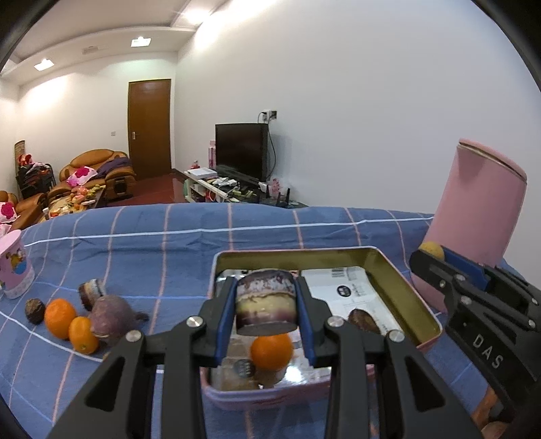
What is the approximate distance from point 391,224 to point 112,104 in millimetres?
4524

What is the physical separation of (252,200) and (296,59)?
3.635ft

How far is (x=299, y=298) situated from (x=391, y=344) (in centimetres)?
5.1

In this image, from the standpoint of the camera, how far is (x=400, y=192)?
34.45 inches

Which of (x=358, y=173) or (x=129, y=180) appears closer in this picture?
(x=358, y=173)

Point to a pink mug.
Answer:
(14, 267)

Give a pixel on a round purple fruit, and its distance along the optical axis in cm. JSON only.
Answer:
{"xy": [110, 319], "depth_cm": 12.6}

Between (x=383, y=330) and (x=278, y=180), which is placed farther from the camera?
(x=278, y=180)

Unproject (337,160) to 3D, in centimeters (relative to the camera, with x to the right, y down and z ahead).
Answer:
(44.0, -42.0, 113.8)

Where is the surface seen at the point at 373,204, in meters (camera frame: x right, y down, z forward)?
(0.605, -0.146, 1.024)

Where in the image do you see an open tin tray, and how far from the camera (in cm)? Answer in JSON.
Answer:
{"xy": [389, 270], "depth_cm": 21.1}

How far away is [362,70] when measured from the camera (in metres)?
0.786

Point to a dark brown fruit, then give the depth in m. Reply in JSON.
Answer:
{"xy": [363, 321], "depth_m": 0.161}

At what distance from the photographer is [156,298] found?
0.208 meters

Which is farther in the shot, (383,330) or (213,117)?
(213,117)

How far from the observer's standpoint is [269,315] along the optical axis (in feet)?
0.294

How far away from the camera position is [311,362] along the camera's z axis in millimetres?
67

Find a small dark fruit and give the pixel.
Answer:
[34, 311]

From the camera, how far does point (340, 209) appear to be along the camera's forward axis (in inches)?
12.15

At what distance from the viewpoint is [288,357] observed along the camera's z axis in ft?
0.458

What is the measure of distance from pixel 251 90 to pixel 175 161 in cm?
290.3

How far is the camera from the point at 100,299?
0.458 ft
